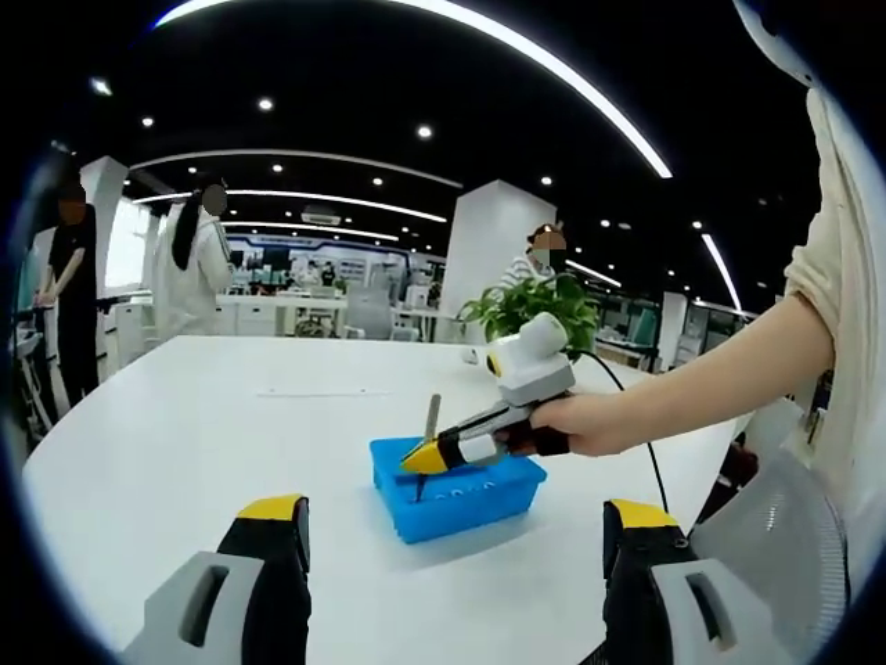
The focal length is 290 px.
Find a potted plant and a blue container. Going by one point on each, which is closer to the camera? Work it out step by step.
Potted plant: at (500, 311), depth ≈ 80.2 cm
Blue container: at (468, 498), depth ≈ 24.4 cm
Comparison: 24.4 < 80.2
Closer: blue container
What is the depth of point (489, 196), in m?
3.069
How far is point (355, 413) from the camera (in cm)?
48.8
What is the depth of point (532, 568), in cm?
21.6
